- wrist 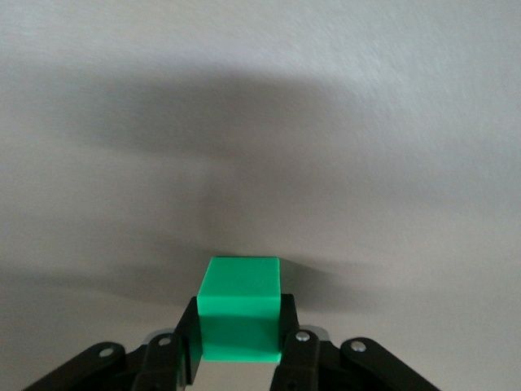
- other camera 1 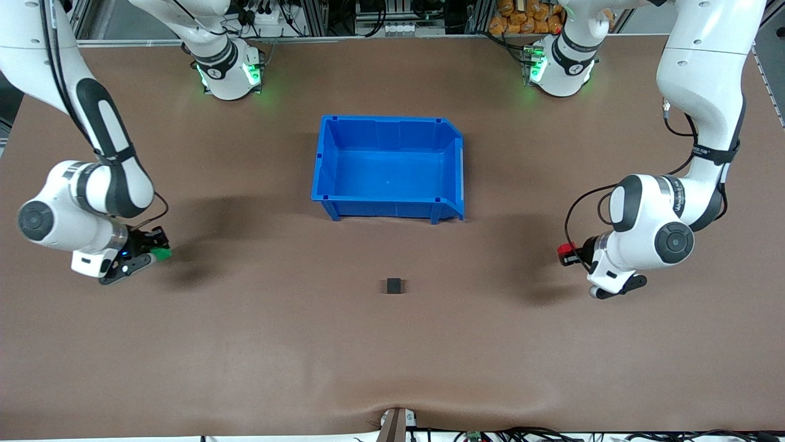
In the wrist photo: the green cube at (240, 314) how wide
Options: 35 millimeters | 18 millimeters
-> 35 millimeters
